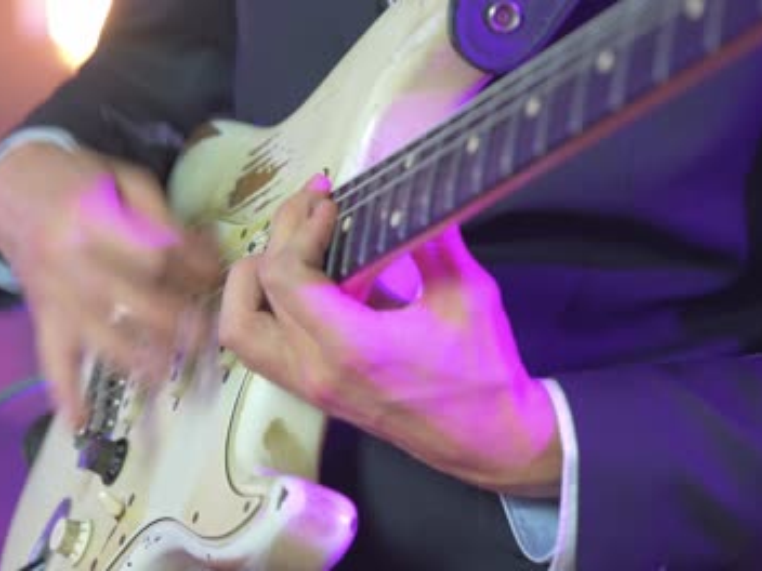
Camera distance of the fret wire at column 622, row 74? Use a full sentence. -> In this image, the depth of the fret wire at column 622, row 74 is roughly 36.2 inches.
